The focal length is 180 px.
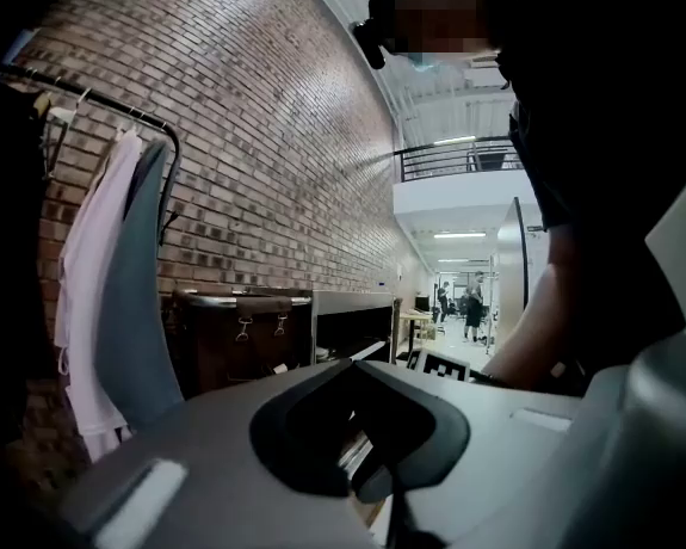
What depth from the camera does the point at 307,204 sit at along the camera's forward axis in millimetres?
1170

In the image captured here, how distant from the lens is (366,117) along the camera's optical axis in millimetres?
2041

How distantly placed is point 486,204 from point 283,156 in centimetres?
284.7

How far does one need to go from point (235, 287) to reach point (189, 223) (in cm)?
33.5

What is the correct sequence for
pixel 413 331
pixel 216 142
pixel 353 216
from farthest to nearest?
pixel 413 331
pixel 353 216
pixel 216 142

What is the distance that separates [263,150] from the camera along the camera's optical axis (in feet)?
2.76

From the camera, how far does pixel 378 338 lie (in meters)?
1.14

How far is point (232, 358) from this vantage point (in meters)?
0.36

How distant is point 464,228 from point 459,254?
1686 millimetres

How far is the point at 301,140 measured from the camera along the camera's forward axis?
1080 mm

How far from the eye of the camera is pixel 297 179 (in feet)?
3.54

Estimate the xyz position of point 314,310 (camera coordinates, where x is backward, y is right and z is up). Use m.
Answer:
(-0.538, -0.088, -0.111)

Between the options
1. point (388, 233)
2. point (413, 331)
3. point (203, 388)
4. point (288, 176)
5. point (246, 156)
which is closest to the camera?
point (203, 388)

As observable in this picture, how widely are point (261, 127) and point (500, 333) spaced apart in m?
2.64

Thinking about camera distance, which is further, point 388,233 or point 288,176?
point 388,233

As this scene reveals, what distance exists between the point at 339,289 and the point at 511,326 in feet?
5.01

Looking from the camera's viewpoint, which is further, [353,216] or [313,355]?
[353,216]

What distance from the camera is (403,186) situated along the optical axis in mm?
2848

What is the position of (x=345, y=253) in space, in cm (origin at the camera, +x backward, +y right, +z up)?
(-159.9, 2.0, 18.7)

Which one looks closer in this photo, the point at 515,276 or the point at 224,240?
the point at 224,240

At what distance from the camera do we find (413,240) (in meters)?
4.03

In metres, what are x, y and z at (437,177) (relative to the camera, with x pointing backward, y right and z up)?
(-2.578, 1.560, 1.642)

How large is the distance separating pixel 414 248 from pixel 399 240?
1581 millimetres
